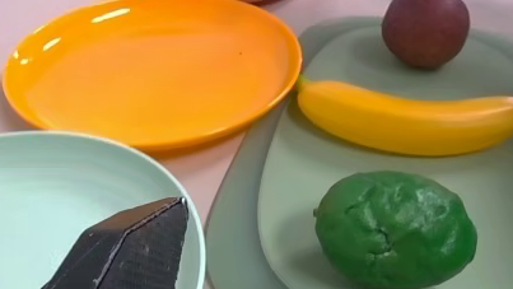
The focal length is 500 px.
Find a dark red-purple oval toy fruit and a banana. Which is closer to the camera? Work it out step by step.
Dark red-purple oval toy fruit: pixel (424, 27), depth ≈ 35.0 cm
Banana: pixel (368, 117), depth ≈ 29.5 cm
Comparison: 29.5 < 35.0
Answer: banana
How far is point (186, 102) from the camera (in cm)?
33.0
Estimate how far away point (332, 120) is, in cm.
30.2
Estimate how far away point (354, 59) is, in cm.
37.9
